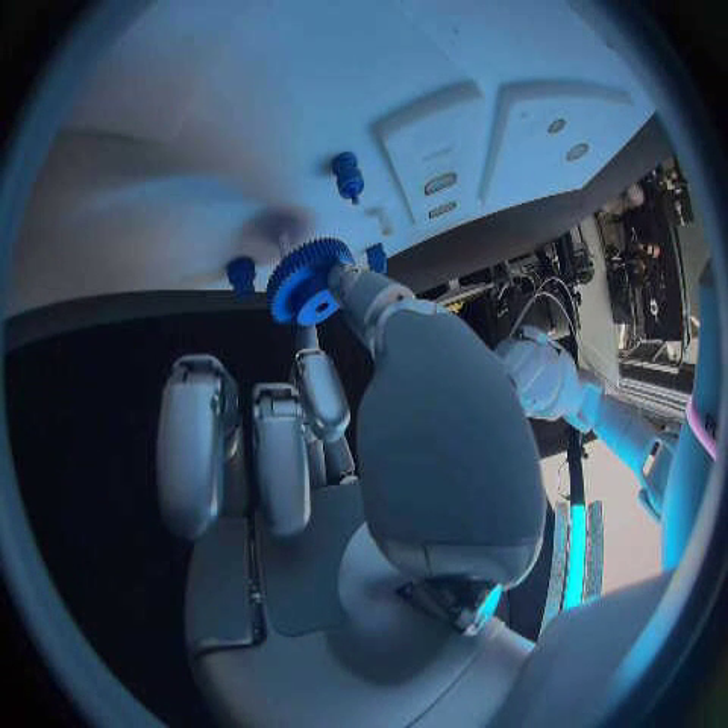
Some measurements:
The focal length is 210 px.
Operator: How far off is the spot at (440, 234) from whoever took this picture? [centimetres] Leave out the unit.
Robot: 21.1
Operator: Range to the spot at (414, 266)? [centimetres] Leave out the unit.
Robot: 31.2
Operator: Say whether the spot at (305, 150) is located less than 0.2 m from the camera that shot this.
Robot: yep
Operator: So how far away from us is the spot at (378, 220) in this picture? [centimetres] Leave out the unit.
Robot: 15.4
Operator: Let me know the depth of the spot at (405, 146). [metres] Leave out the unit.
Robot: 0.079
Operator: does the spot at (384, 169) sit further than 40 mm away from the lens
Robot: yep
